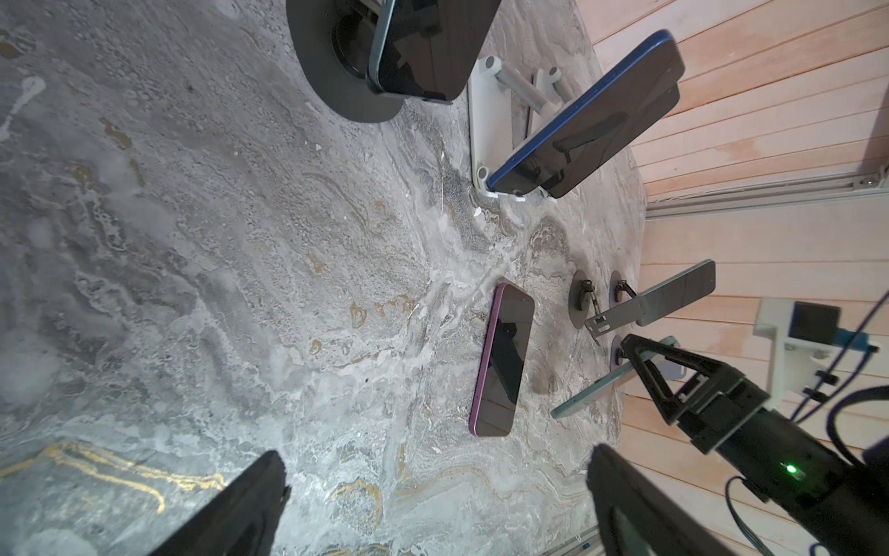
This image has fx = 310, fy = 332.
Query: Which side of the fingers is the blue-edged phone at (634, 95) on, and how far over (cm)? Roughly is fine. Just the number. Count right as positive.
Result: 15
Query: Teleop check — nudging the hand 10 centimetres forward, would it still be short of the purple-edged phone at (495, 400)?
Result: yes
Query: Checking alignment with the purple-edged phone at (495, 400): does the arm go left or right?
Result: right
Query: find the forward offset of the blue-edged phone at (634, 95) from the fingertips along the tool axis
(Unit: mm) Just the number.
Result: 200
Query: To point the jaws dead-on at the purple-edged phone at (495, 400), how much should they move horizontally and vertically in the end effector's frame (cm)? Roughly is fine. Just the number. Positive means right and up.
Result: 6, -15
